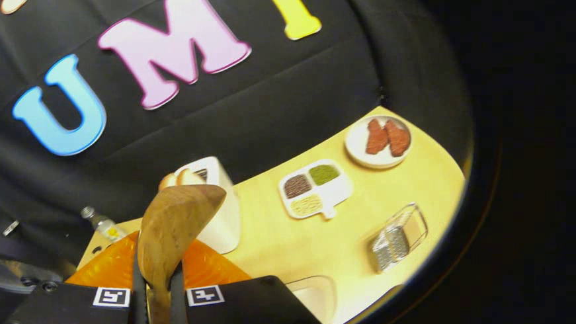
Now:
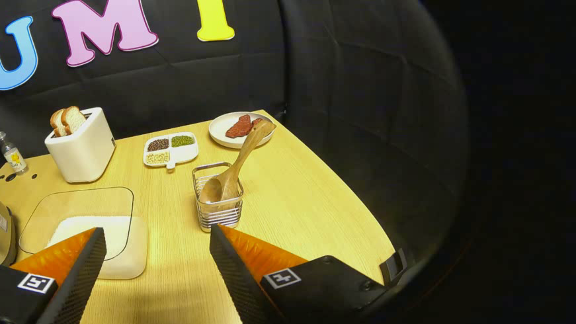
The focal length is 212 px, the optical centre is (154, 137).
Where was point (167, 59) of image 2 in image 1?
[266, 71]
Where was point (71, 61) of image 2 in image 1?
[149, 101]
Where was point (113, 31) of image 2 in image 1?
[190, 50]
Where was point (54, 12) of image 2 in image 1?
[101, 42]
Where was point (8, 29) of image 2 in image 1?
[48, 78]
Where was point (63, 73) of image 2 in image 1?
[142, 119]
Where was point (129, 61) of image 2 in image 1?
[222, 85]
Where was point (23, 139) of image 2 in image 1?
[109, 204]
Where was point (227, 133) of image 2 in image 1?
[368, 150]
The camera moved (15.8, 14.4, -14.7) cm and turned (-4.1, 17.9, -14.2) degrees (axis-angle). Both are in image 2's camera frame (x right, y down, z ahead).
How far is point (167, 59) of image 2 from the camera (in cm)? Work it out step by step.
Same point in image 1: (266, 71)
Lens distortion: too large to triangulate
Estimated depth ~ 76.5 cm
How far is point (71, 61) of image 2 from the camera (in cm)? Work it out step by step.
Same point in image 1: (149, 101)
Lens distortion: too large to triangulate
Estimated depth ~ 69.2 cm
